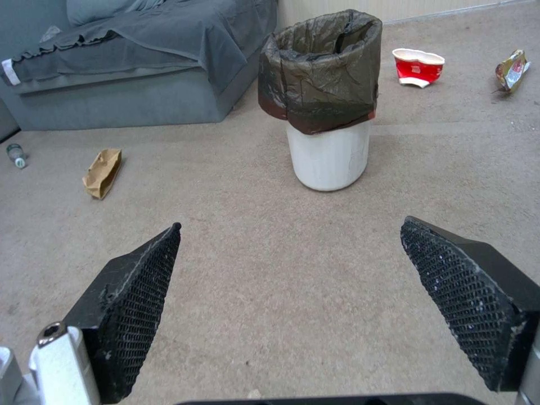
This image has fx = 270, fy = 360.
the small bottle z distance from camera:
51.3 in
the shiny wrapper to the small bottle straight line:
78.9 in
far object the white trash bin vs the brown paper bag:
The brown paper bag
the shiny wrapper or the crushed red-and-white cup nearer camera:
The shiny wrapper
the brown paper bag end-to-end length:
7.5 in
